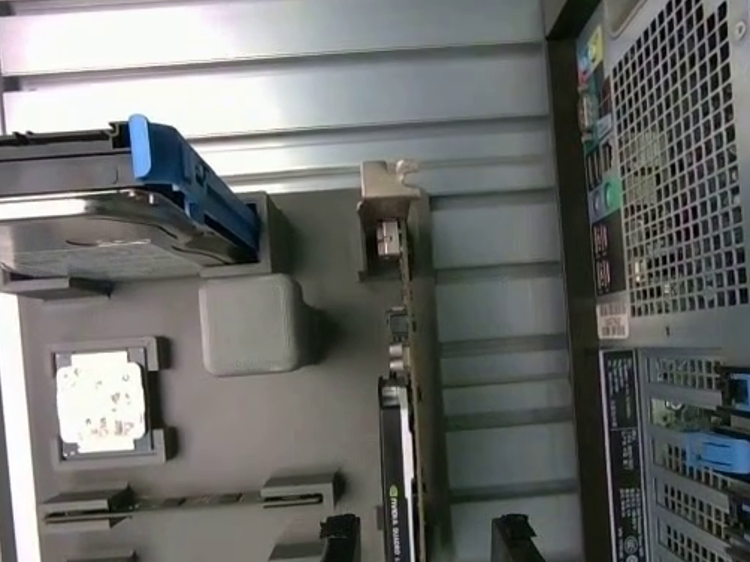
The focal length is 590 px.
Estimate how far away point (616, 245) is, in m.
0.271
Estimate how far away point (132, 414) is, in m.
0.292
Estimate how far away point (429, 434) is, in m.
0.313
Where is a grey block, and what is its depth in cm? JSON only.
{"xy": [257, 323], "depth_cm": 17.1}
